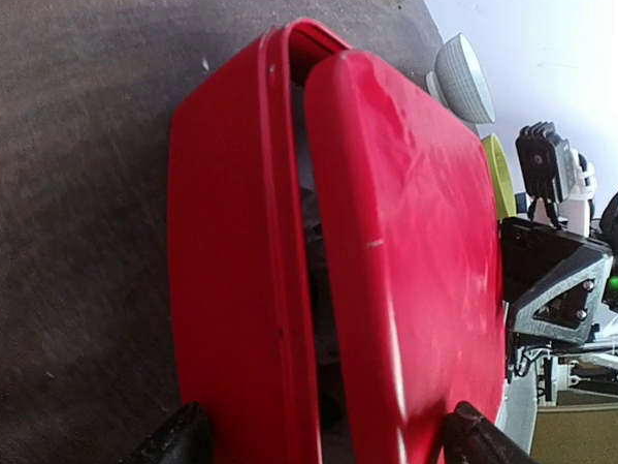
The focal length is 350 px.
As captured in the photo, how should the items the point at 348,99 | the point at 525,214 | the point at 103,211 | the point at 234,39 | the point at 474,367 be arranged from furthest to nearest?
1. the point at 525,214
2. the point at 234,39
3. the point at 474,367
4. the point at 103,211
5. the point at 348,99

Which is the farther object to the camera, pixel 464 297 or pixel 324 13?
pixel 324 13

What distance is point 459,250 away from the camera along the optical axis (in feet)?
0.383

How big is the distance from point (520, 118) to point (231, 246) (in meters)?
0.639

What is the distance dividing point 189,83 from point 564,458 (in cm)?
343.1

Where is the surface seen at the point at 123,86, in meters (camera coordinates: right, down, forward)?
(-0.067, -0.053, 0.106)

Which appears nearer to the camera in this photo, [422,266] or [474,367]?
[422,266]

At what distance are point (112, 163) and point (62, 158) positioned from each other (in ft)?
0.058

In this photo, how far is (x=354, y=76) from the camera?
7.8 centimetres

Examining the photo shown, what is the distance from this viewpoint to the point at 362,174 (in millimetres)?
72

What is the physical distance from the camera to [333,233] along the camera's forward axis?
0.245 feet

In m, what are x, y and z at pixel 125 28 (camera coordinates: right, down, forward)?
(-0.072, -0.080, 0.107)

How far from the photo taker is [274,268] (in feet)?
0.253

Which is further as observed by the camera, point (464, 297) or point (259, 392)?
point (464, 297)

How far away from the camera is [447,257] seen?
0.344 ft

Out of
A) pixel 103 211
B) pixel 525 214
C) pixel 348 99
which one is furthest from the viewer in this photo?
pixel 525 214

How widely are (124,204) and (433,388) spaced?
109 millimetres

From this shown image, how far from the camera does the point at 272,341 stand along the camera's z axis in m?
0.076

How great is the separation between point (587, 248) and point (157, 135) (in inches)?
9.85

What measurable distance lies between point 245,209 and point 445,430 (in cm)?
8.5

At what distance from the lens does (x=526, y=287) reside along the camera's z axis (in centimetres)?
23.4

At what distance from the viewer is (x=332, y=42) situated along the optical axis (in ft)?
0.325

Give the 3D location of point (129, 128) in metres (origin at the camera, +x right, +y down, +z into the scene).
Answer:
(-0.063, -0.036, 0.107)
